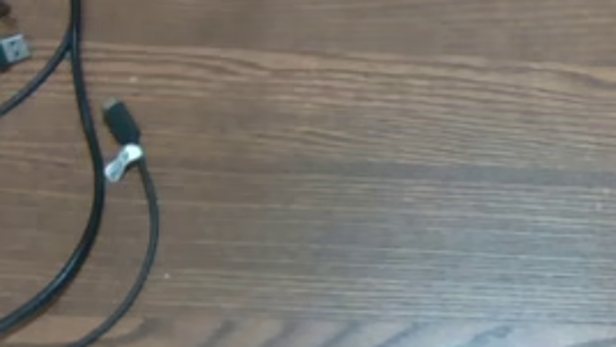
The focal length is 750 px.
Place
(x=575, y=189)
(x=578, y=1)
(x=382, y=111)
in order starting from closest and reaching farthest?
(x=575, y=189)
(x=382, y=111)
(x=578, y=1)

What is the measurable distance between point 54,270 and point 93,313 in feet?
0.103

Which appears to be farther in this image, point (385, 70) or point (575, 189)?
point (385, 70)

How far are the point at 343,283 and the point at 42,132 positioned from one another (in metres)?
0.182

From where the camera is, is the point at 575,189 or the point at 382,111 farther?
the point at 382,111

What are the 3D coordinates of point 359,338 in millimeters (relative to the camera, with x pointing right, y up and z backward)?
(27, -83, -373)

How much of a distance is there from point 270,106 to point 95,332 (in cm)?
15.2

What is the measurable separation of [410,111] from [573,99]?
0.098 meters

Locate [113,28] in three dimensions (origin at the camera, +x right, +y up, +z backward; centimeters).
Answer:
(-10.7, 8.1, -46.3)

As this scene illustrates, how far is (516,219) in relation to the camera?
1.305 ft

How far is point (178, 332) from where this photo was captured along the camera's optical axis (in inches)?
14.95

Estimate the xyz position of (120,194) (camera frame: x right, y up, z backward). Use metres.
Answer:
(-0.095, -0.012, -0.416)

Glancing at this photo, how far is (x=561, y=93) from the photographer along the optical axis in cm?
43.3

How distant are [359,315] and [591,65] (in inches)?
8.30

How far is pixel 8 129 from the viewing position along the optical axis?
0.435 m

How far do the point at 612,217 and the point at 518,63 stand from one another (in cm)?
11.1

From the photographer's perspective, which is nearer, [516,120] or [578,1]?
[516,120]

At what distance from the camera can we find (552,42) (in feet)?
1.475

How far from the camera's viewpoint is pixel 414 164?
0.416 m

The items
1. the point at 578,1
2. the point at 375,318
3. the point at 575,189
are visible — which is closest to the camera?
the point at 375,318

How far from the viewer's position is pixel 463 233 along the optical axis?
39.6cm

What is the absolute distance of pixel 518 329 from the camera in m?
0.370

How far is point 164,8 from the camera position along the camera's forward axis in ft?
1.538
